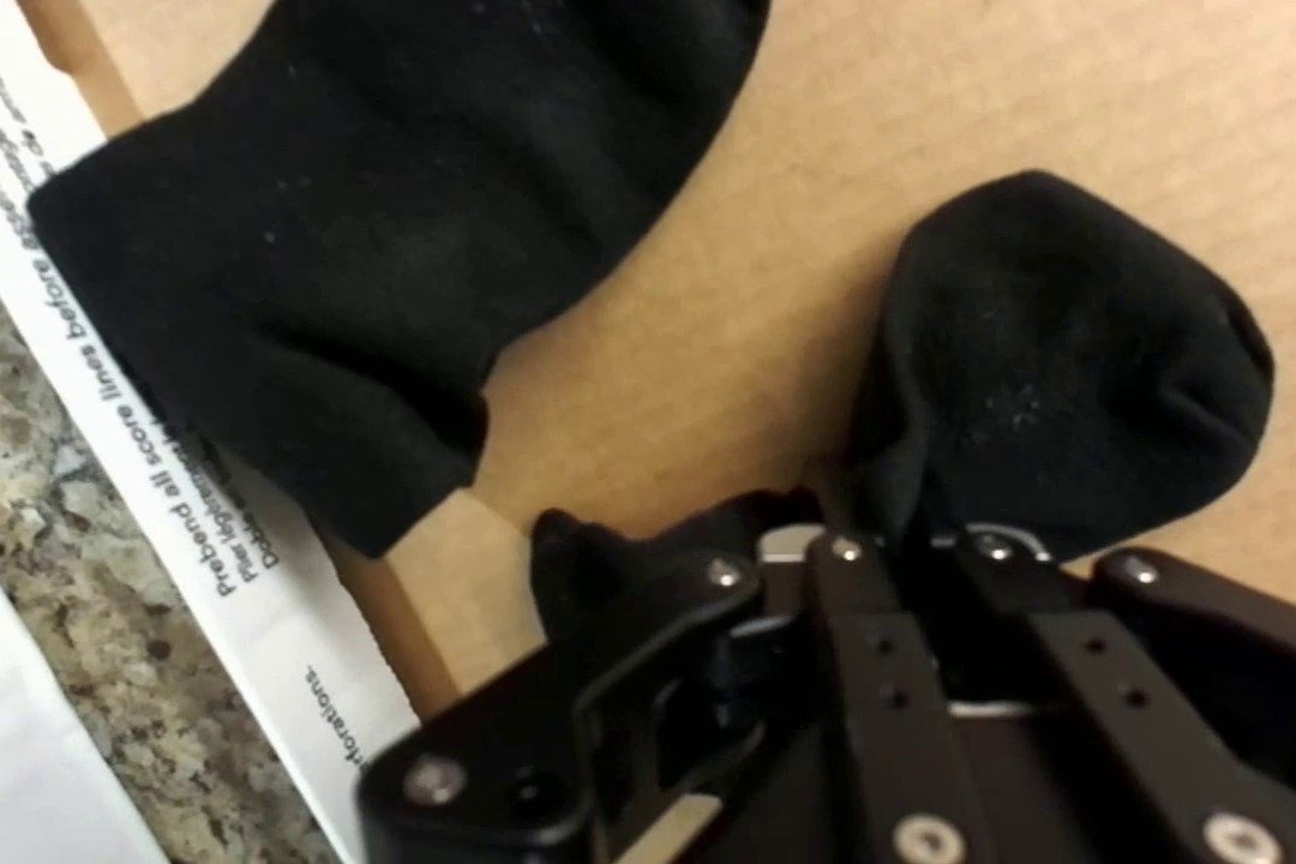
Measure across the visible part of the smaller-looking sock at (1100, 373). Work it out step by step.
Physical span ≈ 7.0 cm
Opposite edges: (880, 343), (1272, 398)
Span in pixels = √((1272 - 880)² + (398 - 343)²) = 396 px
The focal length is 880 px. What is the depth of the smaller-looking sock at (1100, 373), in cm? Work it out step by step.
Depth = focal length · physical span / span in pixels = 880 · 7.0 / 396 = 15.6 cm
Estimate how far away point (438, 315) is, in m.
0.161
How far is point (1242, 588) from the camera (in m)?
0.118
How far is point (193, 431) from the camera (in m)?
0.173
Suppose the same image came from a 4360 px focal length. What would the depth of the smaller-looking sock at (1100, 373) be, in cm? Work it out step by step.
Depth = focal length · physical span / span in pixels = 4360 · 7.0 / 396 = 77.1 cm
